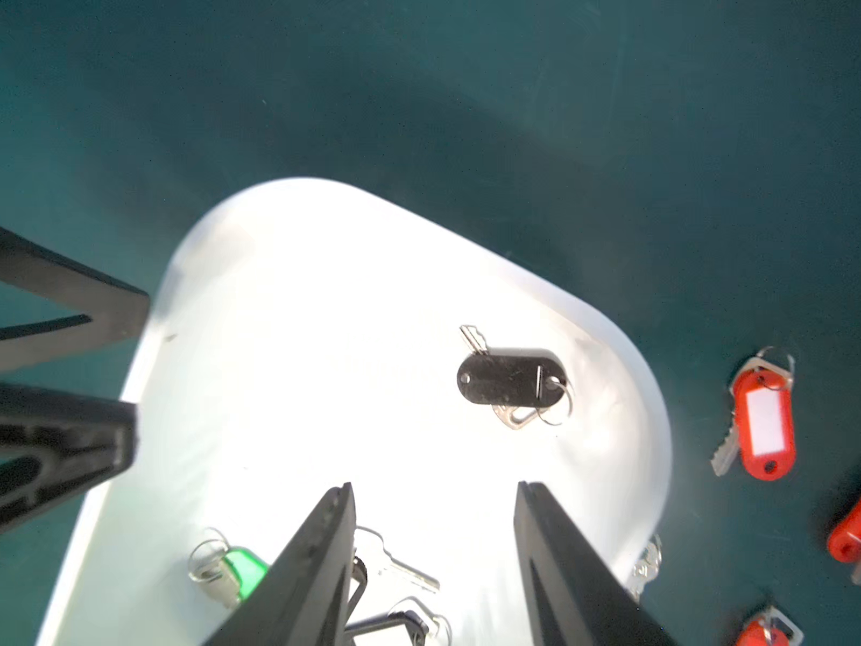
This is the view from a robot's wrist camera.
In order to align with the black-tagged key at (509, 377), should the arm translate left or right? Reply in plain English. -> From the hand's current position, the black-tagged key at (509, 377) is to the right.
11 cm forward along the gripper axis — would that still leave it short of the black-tagged key at (509, 377)? -> no
